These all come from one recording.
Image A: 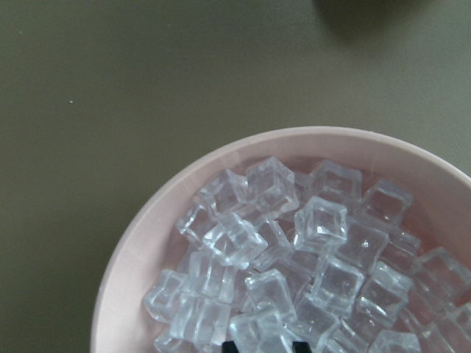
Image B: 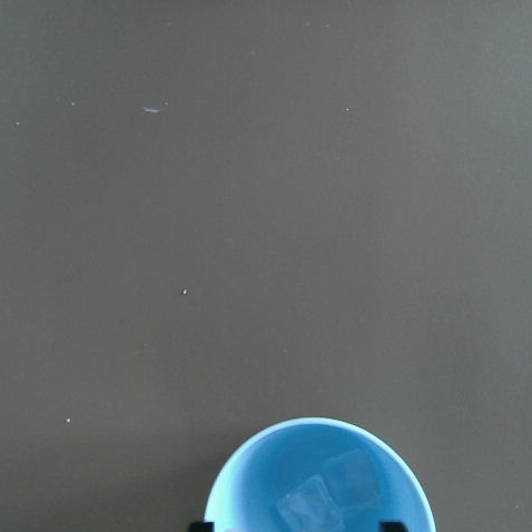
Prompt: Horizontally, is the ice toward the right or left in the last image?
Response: right

